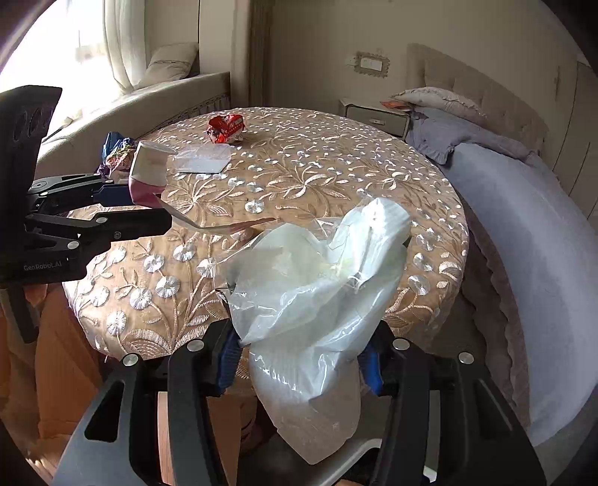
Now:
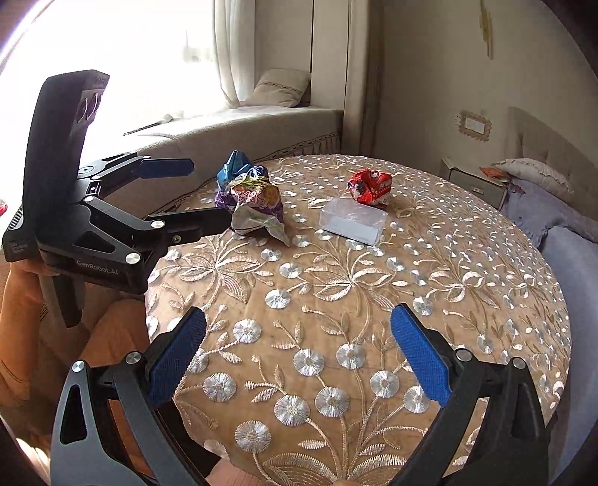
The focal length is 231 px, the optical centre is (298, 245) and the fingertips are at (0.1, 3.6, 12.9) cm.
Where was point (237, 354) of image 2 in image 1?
[111, 271]
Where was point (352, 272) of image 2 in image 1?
[195, 195]
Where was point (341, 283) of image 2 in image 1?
[185, 205]
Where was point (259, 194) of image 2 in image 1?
[124, 158]
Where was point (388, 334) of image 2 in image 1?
[217, 231]
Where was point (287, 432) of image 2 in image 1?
[137, 314]
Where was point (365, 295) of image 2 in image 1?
[202, 208]
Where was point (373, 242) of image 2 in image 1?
[220, 170]
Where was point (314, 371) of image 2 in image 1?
[157, 267]
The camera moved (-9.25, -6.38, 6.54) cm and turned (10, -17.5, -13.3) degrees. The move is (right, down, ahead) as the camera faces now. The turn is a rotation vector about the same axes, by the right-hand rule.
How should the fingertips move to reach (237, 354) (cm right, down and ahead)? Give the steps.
In image 1: (111, 271)
Lens distortion: too large to triangulate
Depth by eye ≈ 16.7 cm
Right of the camera ≈ -4.9 cm
Down from the camera ≈ 8.8 cm
From the fingertips = (right, down, depth) − fingertips = (-4.9, 8.8, 16.7) − (0.1, 3.6, 12.9) = (-5.0, 5.2, 3.8) cm
Between the fingers? no
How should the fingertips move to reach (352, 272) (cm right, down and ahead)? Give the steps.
In image 1: (195, 195)
Lens distortion: too large to triangulate
Depth by eye ≈ 25.1 cm
Right of the camera = (x − centre x) × depth ÷ focal length = (352 − 298) × 25.1 ÷ 231 = 5.9 cm
Down from the camera = (y − centre y) × depth ÷ focal length = (272 − 245) × 25.1 ÷ 231 = 2.9 cm
From the fingertips = (right, down, depth) − fingertips = (5.9, 2.9, 25.1) − (0.1, 3.6, 12.9) = (5.8, -0.7, 12.2) cm
Between the fingers? no
